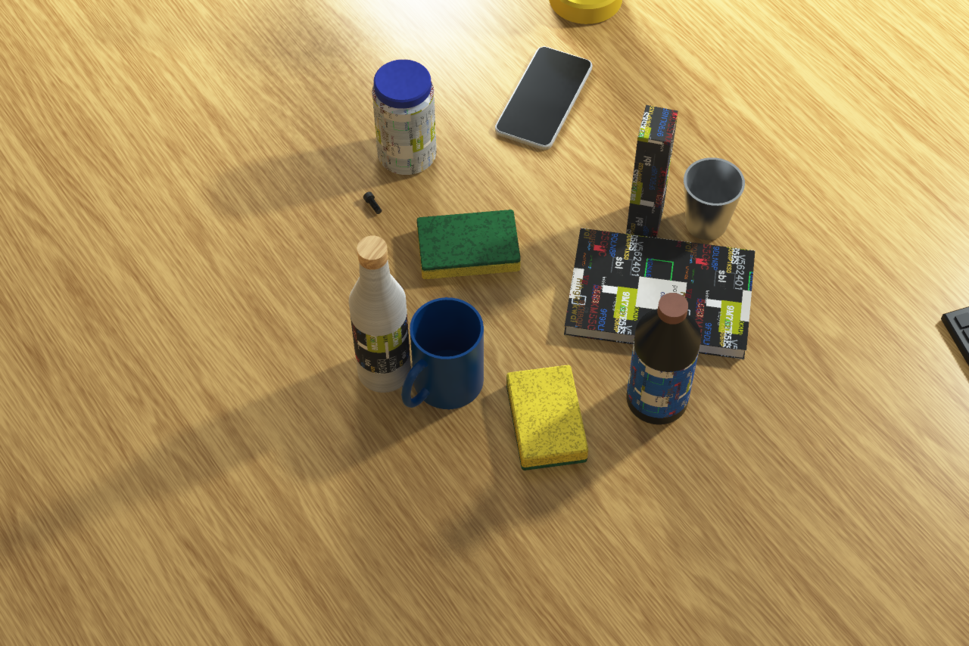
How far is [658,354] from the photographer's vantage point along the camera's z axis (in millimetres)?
1651

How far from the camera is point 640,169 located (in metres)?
1.795

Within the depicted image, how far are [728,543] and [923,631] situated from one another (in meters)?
0.213

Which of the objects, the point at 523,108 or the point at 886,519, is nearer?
the point at 886,519

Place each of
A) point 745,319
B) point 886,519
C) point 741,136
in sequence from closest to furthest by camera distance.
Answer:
point 886,519 → point 745,319 → point 741,136

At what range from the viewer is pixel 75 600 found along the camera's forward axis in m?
1.645

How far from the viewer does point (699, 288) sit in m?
1.836

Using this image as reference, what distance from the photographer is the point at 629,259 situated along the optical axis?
1.858m

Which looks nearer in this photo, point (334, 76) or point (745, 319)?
point (745, 319)

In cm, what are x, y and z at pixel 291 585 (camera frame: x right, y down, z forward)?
(-19.8, 27.0, 165.5)

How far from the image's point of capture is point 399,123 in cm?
186.6

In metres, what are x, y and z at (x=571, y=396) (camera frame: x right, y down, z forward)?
(0.094, 0.080, 1.748)

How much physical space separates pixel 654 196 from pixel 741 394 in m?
0.246

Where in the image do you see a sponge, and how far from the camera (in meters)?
(468, 244), 1.864 meters

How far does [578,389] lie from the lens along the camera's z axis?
5.853 ft

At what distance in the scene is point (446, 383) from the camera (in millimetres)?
1725

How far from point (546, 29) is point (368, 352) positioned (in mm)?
589

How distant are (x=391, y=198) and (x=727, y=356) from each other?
0.446m
